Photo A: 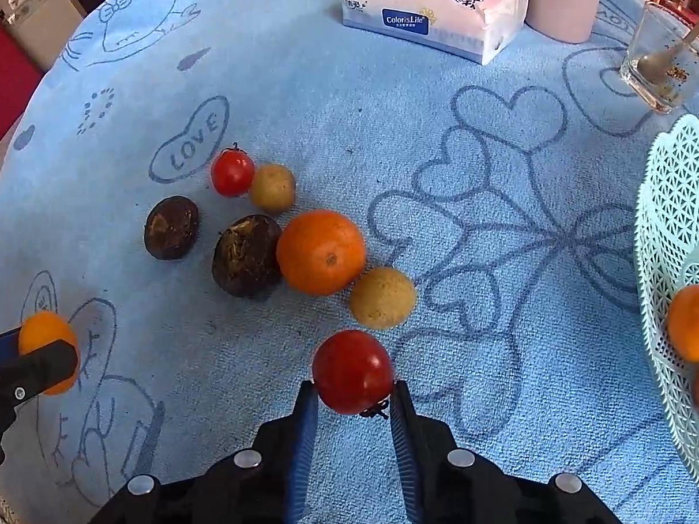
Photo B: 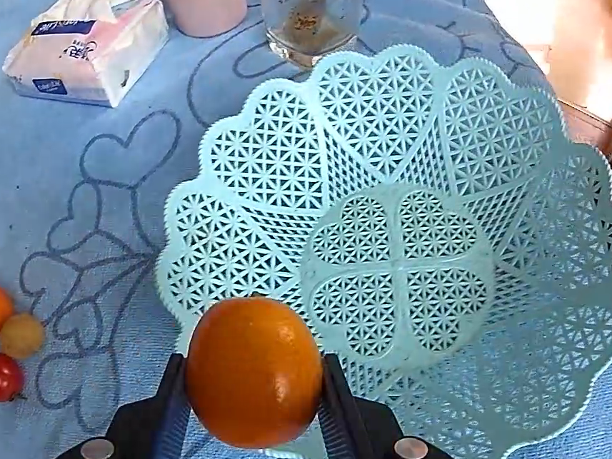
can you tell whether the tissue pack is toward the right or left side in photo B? left
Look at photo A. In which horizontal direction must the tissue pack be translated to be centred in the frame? left
